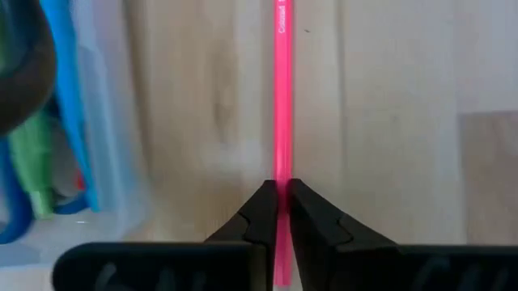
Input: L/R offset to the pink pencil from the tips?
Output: Left by 0.002m.
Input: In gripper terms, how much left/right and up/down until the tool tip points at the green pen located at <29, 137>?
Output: Left by 0.092m, then up by 0.028m.
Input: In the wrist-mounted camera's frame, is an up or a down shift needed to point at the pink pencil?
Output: Up.
